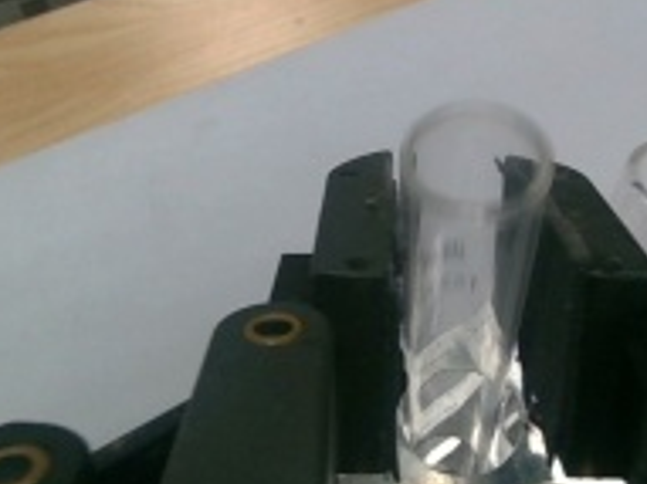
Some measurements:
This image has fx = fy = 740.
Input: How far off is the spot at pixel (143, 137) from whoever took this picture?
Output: That's 10.0 inches.
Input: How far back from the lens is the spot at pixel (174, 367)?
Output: Close to 8.0 inches.
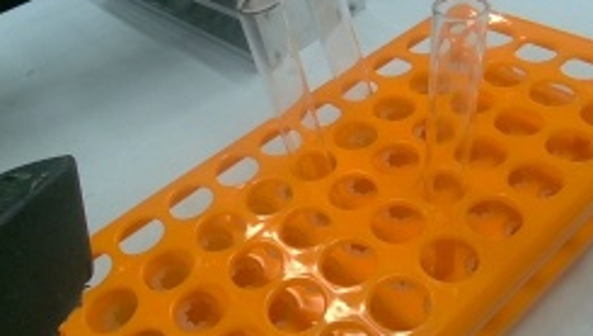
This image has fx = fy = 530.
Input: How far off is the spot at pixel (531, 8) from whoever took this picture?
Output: That's 13.6 inches.
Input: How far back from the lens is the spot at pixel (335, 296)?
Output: Close to 6.4 inches.
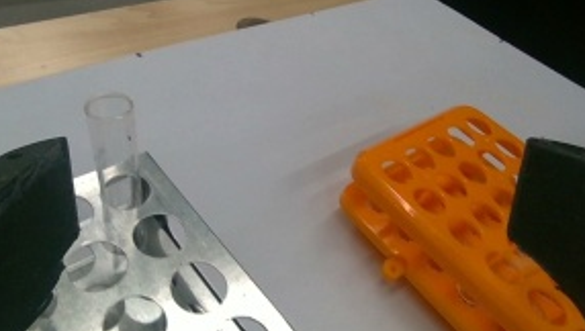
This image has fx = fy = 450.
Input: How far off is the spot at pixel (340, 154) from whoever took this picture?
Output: That's 12.7 inches.
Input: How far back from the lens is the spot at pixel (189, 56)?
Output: Close to 13.9 inches.
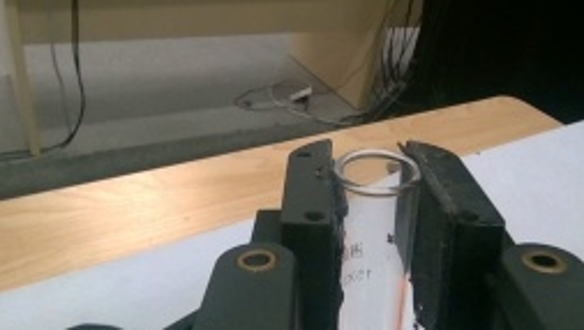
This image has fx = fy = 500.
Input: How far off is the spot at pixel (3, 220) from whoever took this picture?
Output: That's 13.1 inches.
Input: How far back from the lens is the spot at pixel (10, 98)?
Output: Close to 68.5 inches.
